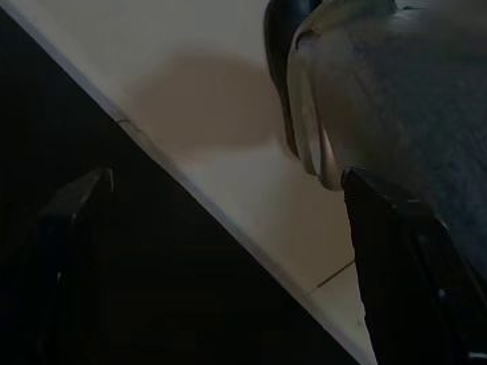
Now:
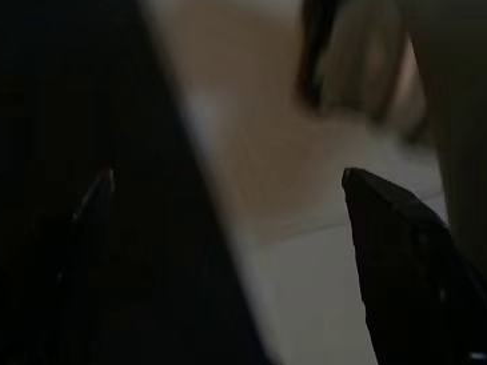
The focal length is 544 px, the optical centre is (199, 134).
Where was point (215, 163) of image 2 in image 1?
[234, 239]
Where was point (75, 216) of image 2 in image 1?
on the gripper
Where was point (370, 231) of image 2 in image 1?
on the gripper
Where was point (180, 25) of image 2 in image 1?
[157, 130]
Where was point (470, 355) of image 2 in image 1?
on the gripper
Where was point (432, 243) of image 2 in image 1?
on the gripper
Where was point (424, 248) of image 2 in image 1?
on the gripper
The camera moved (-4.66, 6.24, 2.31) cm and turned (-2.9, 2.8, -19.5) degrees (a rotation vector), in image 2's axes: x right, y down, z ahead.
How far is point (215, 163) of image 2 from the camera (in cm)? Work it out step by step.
Same point in image 1: (234, 239)
Lens distortion: small
With the camera's turn undone = (234, 239) rotated by (2.9, -2.8, 19.5) degrees = (176, 212)
Parallax in y = 212 − 163 = 49 px
Pixels from centre = 212 − 134 = 78 px
Depth = (focal length × move down − pixels from centre × move ahead) / parallax = (544 × 6.24 − 78 × 2.31) / 49 = (3394.56 − 180.18) / 49 = 3214.38 / 49 = 65.6 cm
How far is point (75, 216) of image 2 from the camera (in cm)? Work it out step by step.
Same point in image 1: it moves with the camera, so can't triangulate
Depth ≈ 8.8 cm
